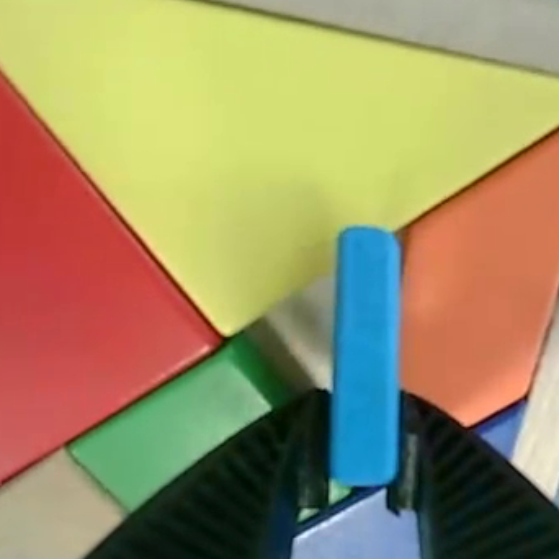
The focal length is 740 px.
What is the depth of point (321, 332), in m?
0.126
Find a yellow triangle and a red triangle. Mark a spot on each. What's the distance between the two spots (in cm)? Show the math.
Yellow triangle: at (239, 133), depth ≈ 10.6 cm
Red triangle: at (46, 321), depth ≈ 11.7 cm
Difference across the image ≈ 4.3 cm
Depth difference = 11.7 − 10.6 = 1.1 cm
Total distance = √(difference across the image² + depth difference²) = √(4.3² + 1.1²) = 4.4 cm
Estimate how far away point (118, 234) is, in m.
0.111
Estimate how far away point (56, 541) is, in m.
0.133
